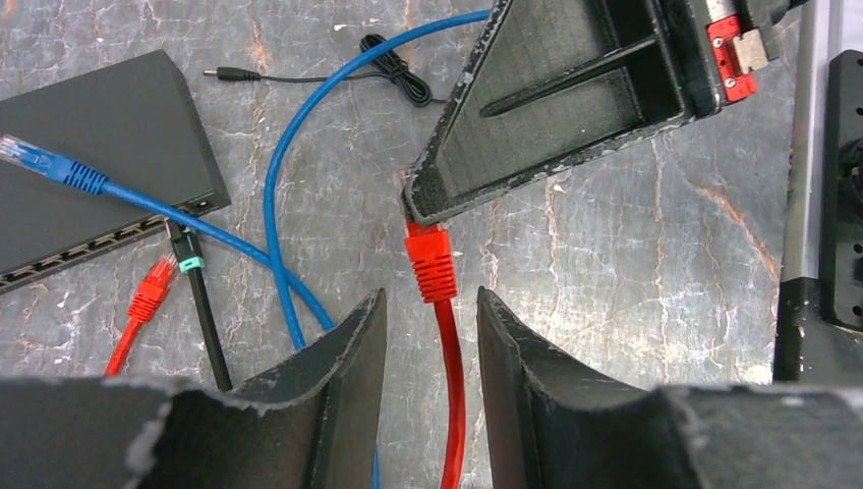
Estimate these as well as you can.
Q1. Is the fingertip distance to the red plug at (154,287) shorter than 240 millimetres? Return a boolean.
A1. True

